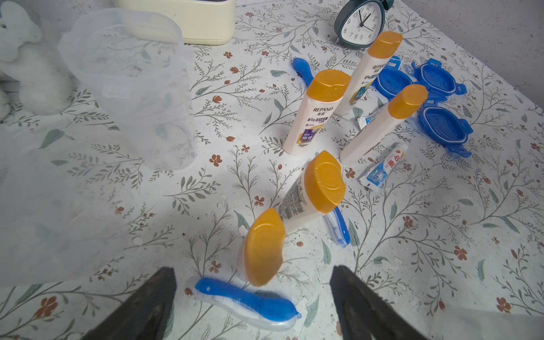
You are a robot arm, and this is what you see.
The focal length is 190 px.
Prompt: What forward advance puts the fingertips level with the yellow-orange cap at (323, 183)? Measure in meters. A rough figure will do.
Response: Around 0.05 m forward.

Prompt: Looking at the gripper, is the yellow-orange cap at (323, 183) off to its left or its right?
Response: Going by the photo, right.

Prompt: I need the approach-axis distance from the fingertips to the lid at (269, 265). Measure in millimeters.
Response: The lid at (269, 265) is 21 mm ahead.

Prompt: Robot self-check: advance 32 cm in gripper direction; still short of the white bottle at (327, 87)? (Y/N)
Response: N

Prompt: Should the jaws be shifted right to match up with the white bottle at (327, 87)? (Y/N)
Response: Y

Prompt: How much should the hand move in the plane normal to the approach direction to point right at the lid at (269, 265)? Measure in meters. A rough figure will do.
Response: You'd move 0.01 m right and 0.02 m down.

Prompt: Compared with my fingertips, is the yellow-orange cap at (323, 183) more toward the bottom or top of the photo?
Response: The yellow-orange cap at (323, 183) is nearer the top of the photo than the fingertips.

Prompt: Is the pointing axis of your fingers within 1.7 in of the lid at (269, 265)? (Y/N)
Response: Y

